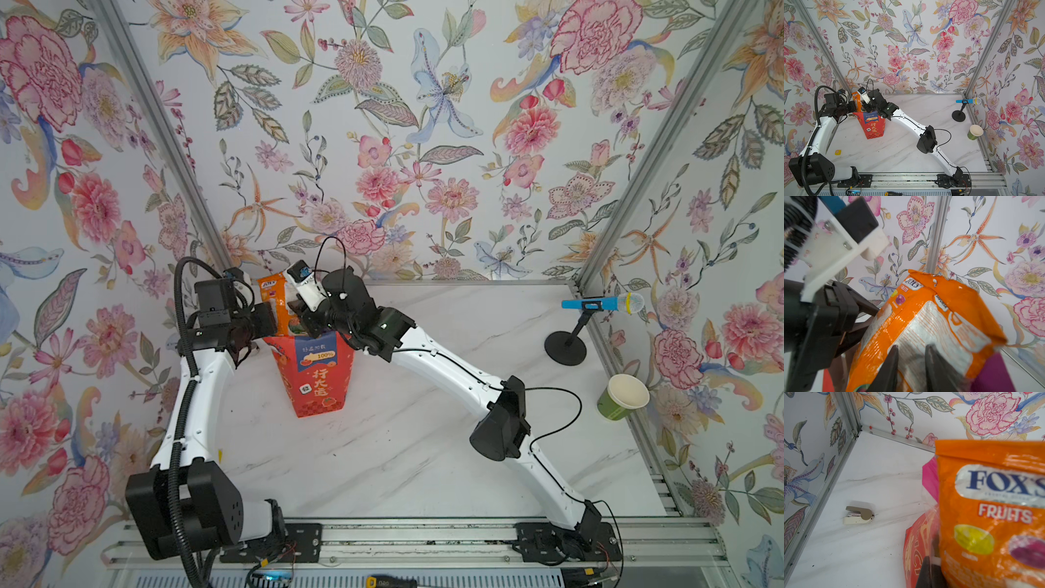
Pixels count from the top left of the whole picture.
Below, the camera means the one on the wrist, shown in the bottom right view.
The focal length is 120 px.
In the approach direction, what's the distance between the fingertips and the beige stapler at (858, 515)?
The forward offset of the beige stapler at (858, 515) from the gripper's fingertips along the tool axis is 18.0 centimeters.
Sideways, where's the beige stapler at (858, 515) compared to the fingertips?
I need to move sideways to line up with the beige stapler at (858, 515), and the move is 17.9 centimeters to the left.
